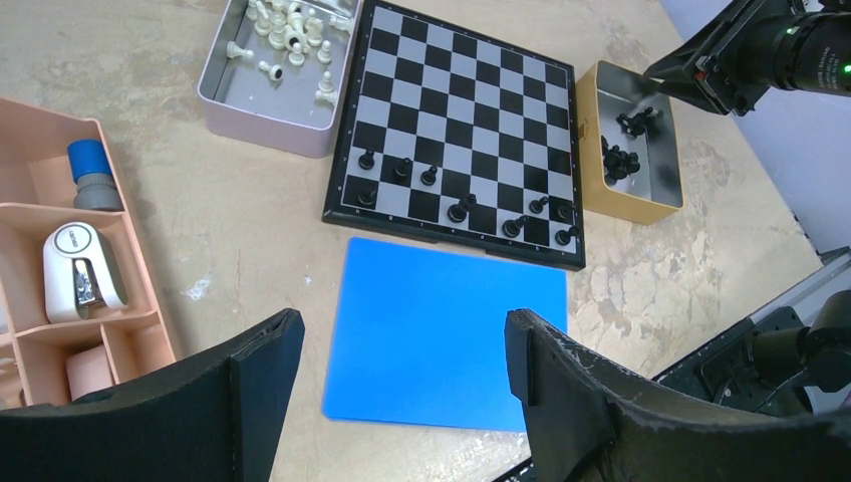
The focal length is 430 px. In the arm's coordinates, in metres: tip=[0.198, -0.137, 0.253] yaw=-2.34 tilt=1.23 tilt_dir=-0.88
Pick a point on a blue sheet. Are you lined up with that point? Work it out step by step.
Blue sheet: at (417, 374)
Where the gripper would land if lowered vertically: (333, 377)
Gap right in the picture ≈ 0.072 m
Gap up in the picture ≈ 0.004 m
Picture right, in the arm's axes = (cos(yaw), sin(yaw)) = (cos(-2.34), sin(-2.34)) = (-0.696, -0.718)
Picture up, in the arm's axes = (-sin(yaw), cos(yaw)) = (0.718, -0.696)
Move = gap right · picture right + gap up · picture up = 0.072 · (-0.696, -0.718) + 0.004 · (0.718, -0.696) = (-0.047, -0.054) m
Goal = tip + move = (0.198, -0.137) + (-0.047, -0.054) = (0.151, -0.191) m
Distance to move = √((-0.047)² + (-0.054)²) = 0.072 m
Lined up (within 0.02 m)? 0.072 ≥ 0.02, so no
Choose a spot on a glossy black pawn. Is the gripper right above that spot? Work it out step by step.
Glossy black pawn: at (456, 213)
Where the gripper would land if lowered vertically: (333, 377)
Gap right in the picture ≈ 0.104 m
Gap up in the picture ≈ 0.157 m
Picture right, in the arm's axes = (cos(yaw), sin(yaw)) = (cos(-2.34), sin(-2.34)) = (-0.696, -0.718)
Picture up, in the arm's axes = (-sin(yaw), cos(yaw)) = (0.718, -0.696)
Move = gap right · picture right + gap up · picture up = 0.104 · (-0.696, -0.718) + 0.157 · (0.718, -0.696) = (0.040, -0.184) m
Goal = tip + move = (0.198, -0.137) + (0.040, -0.184) = (0.238, -0.321) m
Distance to move = √(0.040² + (-0.184)²) = 0.188 m
Lined up (within 0.02 m)? 0.188 ≥ 0.02, so no
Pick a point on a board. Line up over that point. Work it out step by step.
Board: at (459, 102)
Where the gripper would land if lowered vertically: (333, 377)
Gap right in the picture ≈ 0.111 m
Gap up in the picture ≈ 0.295 m
Picture right, in the arm's axes = (cos(yaw), sin(yaw)) = (cos(-2.34), sin(-2.34)) = (-0.696, -0.718)
Picture up, in the arm's axes = (-sin(yaw), cos(yaw)) = (0.718, -0.696)
Move = gap right · picture right + gap up · picture up = 0.111 · (-0.696, -0.718) + 0.295 · (0.718, -0.696) = (0.135, -0.285) m
Goal = tip + move = (0.198, -0.137) + (0.135, -0.285) = (0.333, -0.422) m
Distance to move = √(0.135² + (-0.285)²) = 0.315 m
Lined up already (within 0.02 m)? 0.315 ≥ 0.02, so no
